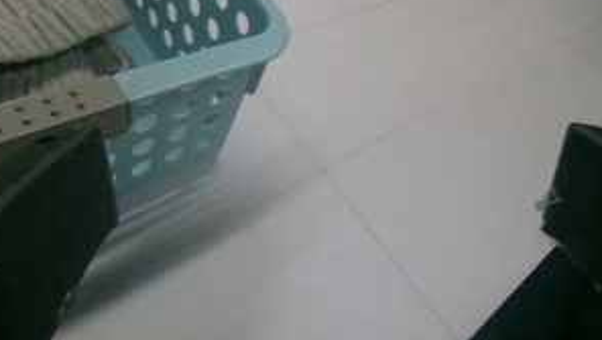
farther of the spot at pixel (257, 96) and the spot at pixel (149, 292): the spot at pixel (257, 96)
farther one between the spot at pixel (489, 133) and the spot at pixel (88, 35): the spot at pixel (489, 133)
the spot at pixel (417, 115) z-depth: 27.8 cm
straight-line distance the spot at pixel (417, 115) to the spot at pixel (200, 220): 15.5 cm
